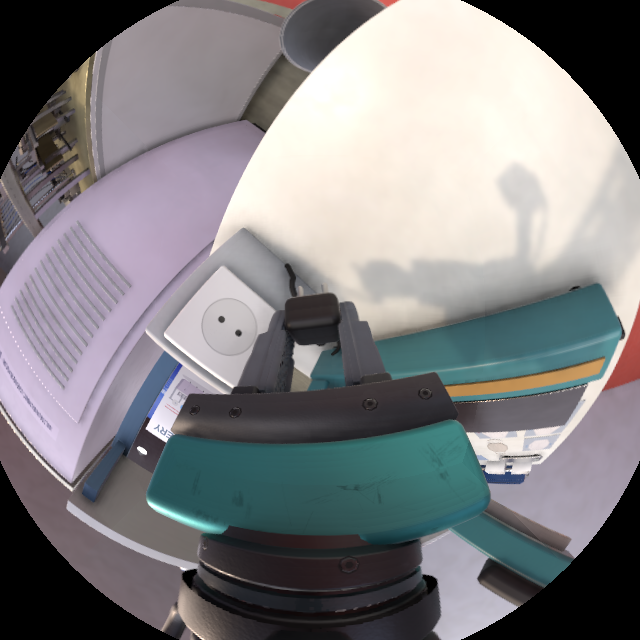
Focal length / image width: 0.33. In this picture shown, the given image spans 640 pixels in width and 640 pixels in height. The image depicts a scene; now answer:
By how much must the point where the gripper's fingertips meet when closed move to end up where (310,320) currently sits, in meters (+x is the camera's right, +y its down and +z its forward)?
(-0.003, -0.002, -0.027)

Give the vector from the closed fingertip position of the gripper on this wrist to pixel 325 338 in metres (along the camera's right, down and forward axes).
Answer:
(0.007, 0.011, -0.008)

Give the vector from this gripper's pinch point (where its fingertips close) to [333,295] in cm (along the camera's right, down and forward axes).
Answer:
(1.2, -1.7, -2.1)

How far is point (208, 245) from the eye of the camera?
0.49m

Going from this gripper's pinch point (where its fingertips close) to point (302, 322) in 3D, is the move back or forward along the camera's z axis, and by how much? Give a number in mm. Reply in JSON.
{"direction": "back", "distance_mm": 27}

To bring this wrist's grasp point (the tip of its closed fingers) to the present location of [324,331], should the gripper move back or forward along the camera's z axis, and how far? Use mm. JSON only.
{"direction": "back", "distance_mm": 19}

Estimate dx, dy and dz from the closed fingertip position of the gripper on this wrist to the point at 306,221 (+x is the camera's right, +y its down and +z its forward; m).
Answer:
(-0.009, -0.090, 0.021)

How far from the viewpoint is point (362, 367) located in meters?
0.09

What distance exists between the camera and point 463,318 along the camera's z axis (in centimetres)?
17.9

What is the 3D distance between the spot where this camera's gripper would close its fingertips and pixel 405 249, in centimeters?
9.4

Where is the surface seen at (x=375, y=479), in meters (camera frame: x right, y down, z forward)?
(0.013, 0.036, 0.037)

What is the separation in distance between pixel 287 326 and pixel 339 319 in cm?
3.2

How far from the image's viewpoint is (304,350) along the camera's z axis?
0.40 meters

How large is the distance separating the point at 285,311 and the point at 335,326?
1.30 inches

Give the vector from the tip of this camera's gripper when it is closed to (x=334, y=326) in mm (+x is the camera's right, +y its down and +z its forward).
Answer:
(12, 2, -24)

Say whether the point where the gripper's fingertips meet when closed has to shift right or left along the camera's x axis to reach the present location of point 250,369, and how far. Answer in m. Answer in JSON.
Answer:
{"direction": "left", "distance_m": 0.030}

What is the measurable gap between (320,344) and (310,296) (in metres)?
0.05

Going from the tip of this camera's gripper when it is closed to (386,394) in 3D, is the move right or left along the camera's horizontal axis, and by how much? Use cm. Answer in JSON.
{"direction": "right", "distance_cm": 2.3}

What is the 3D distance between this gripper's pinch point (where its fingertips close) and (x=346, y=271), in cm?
7.7

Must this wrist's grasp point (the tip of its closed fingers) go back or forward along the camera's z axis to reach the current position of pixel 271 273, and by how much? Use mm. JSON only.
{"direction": "forward", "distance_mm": 62}
